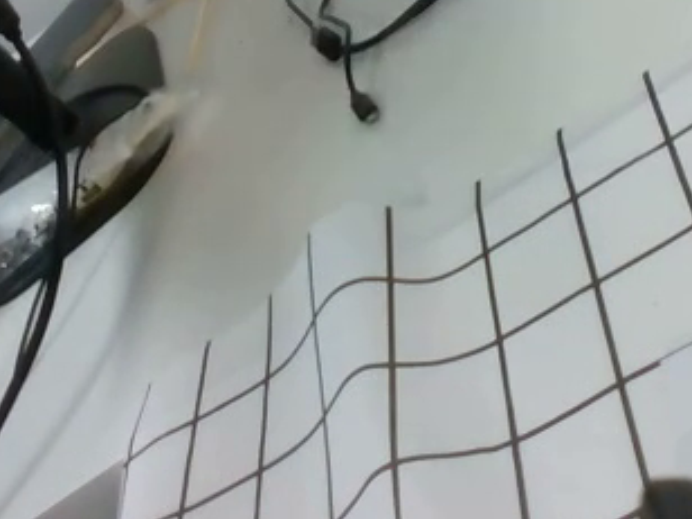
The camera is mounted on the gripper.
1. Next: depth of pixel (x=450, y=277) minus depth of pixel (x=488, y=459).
8.5 cm
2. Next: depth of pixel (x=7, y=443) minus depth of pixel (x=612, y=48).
12.6 cm
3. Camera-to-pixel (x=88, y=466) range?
60.8 cm
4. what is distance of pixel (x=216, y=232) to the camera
67.8 cm
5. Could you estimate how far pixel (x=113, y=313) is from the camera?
69.5 cm
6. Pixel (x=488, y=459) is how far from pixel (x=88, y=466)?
24.0 cm
